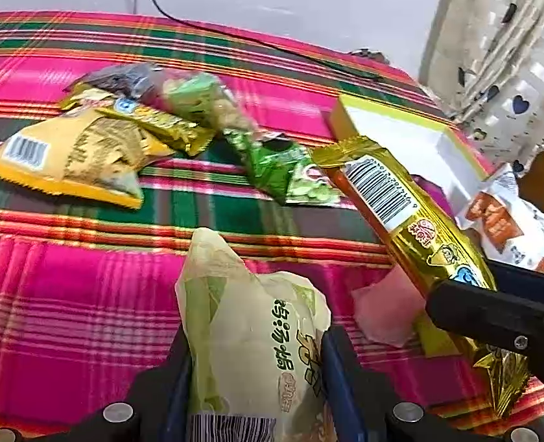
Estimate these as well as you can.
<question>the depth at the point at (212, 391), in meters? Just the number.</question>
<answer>0.089</answer>
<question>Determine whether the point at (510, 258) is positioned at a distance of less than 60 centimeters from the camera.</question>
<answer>yes</answer>
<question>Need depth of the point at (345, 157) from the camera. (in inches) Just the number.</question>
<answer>6.0</answer>
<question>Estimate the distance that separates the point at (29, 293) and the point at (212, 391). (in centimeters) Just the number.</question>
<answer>14.8</answer>
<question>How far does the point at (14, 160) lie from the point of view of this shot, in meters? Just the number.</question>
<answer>0.195</answer>
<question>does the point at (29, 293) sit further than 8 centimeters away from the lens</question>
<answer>yes</answer>
